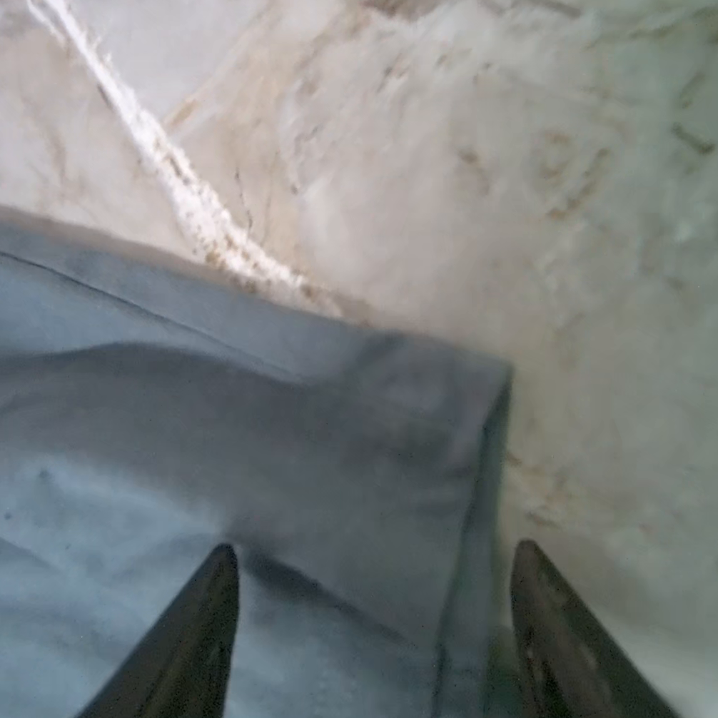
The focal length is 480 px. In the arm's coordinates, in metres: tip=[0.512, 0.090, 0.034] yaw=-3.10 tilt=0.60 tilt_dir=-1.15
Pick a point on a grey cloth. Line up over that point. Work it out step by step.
Grey cloth: at (2, 415)
Spot straight below the gripper: (382, 545)
Offset right in the picture ≈ -0.096 m
Offset up in the picture ≈ 0.024 m
Picture right, in the arm's axes = (cos(yaw), sin(yaw)) = (cos(-3.10), sin(-3.10)) = (-0.999, -0.042)
Picture up, in the arm's axes = (-sin(yaw), cos(yaw)) = (0.042, -0.999)
Move = offset right × picture right + offset up × picture up = -0.096 × (-0.999, -0.042) + 0.024 × (0.042, -0.999) = (0.097, -0.020) m
Target = tip + move = (0.512, 0.090) + (0.097, -0.020) = (0.609, 0.070) m
Length of the move = √(0.097² + (-0.020)²) = 0.099 m
Lined up to begin with (within 0.02 m)? 0.099 ≥ 0.02, so no
